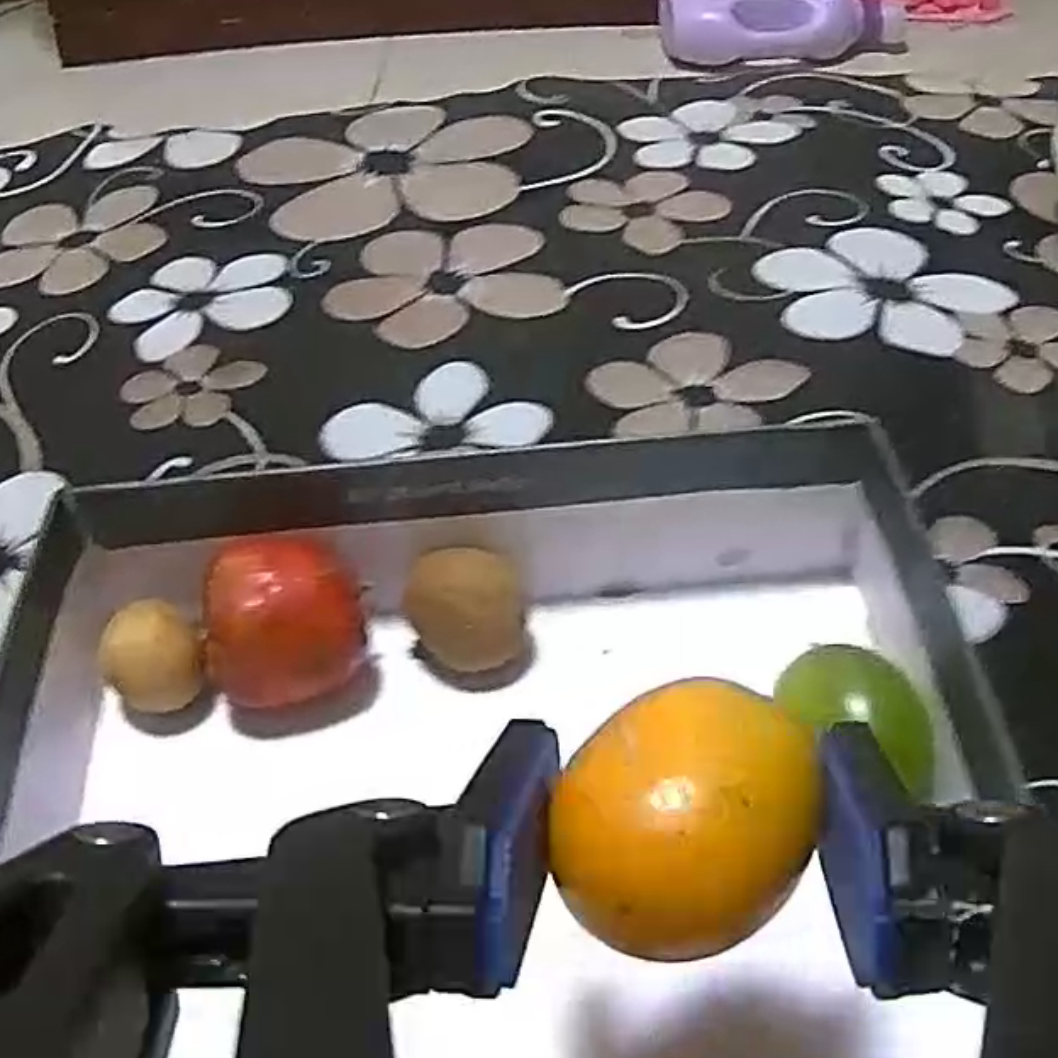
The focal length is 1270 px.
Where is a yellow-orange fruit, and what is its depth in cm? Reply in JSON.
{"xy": [682, 812], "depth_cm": 13.0}
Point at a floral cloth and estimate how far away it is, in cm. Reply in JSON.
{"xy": [353, 273], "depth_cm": 37.9}
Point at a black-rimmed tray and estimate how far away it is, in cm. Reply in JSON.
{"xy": [911, 529], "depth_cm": 23.7}
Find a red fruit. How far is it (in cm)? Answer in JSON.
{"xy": [285, 616], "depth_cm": 23.2}
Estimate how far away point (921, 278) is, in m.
0.38
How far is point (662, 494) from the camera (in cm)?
26.0
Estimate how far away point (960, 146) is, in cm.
45.7
